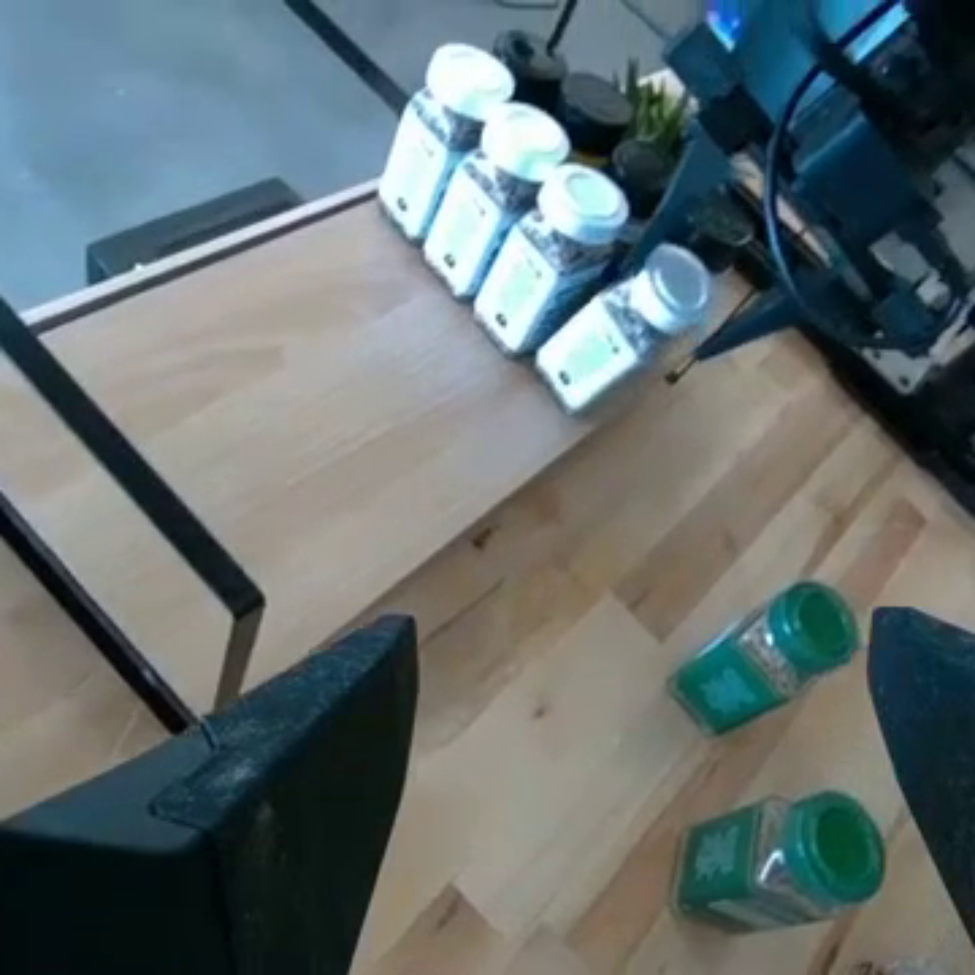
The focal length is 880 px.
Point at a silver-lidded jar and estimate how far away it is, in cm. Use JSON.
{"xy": [448, 109], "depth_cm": 45.2}
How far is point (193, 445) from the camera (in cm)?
40.6
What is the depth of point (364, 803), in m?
0.086
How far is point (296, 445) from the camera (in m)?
0.428
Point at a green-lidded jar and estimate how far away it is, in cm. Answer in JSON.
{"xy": [784, 857], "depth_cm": 36.6}
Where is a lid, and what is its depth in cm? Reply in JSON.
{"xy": [580, 201], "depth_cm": 43.7}
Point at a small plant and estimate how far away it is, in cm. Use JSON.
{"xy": [659, 109], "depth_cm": 60.6}
